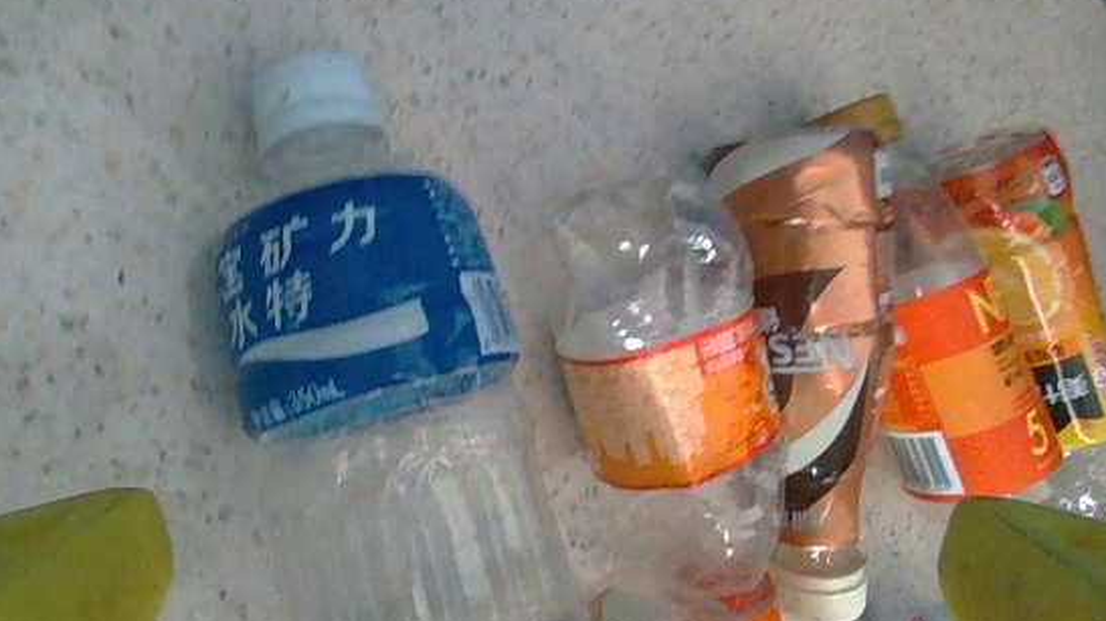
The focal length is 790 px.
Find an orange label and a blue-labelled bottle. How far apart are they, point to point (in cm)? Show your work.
Orange label: at (674, 415), depth ≈ 21.2 cm
Blue-labelled bottle: at (435, 607), depth ≈ 15.6 cm
Difference across the image ≈ 6.3 cm
Depth difference = 21.2 − 15.6 = 5.6 cm
Straight-line distance = √(difference across the image² + depth difference²) = √(6.3² + 5.6²) = 8.4 cm
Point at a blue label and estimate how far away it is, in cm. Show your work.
Location: (360, 294)
Opposite edges: (228, 331), (492, 270)
Span in the image = √((492 − 228)² + (331 − 270)²) = 271 px
Physical span ≈ 6.0 cm
Distance from the camera = focal length × physical span / span in the image = 790 × 6.0 / 271 = 17.5 cm
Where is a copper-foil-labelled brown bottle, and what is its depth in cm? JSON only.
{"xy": [805, 193], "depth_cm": 23.9}
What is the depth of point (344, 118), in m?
0.195
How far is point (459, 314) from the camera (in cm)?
16.9
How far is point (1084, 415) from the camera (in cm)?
31.1
